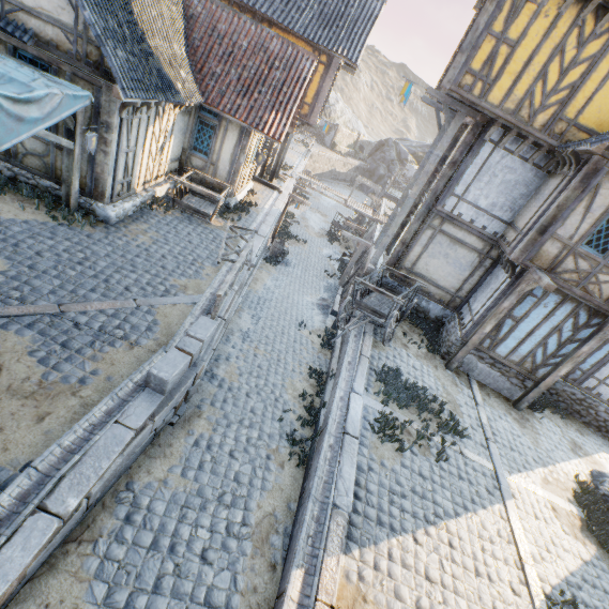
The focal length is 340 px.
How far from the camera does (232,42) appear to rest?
1326cm

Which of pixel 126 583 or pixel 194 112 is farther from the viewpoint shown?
pixel 194 112

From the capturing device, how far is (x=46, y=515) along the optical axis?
408cm

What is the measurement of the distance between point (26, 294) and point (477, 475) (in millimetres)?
10538

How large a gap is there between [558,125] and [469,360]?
7373 millimetres

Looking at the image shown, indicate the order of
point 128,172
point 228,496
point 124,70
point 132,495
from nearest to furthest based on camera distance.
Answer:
1. point 132,495
2. point 228,496
3. point 124,70
4. point 128,172

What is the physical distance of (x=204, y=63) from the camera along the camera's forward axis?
13.0 meters

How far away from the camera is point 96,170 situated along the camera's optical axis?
9605 millimetres

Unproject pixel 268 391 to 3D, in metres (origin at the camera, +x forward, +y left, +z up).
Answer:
(9.19, 0.97, -2.37)

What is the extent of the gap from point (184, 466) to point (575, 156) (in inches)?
464

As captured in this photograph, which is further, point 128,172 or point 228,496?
point 128,172

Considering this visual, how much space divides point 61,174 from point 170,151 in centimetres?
425

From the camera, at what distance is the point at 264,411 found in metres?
8.40

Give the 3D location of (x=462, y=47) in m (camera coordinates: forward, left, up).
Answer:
(9.67, -4.37, 7.04)

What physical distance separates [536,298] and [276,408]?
8.40 metres

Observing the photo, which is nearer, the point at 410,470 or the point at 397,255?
the point at 410,470

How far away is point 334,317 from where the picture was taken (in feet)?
54.9

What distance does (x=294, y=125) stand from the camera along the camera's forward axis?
674 inches

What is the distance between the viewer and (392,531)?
19.2 feet

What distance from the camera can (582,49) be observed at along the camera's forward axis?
903cm

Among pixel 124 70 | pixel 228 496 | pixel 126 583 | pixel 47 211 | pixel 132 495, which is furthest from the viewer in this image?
pixel 47 211

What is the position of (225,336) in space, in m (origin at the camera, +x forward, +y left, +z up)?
(10.79, 2.48, -1.04)

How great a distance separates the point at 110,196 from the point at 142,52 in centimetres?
383
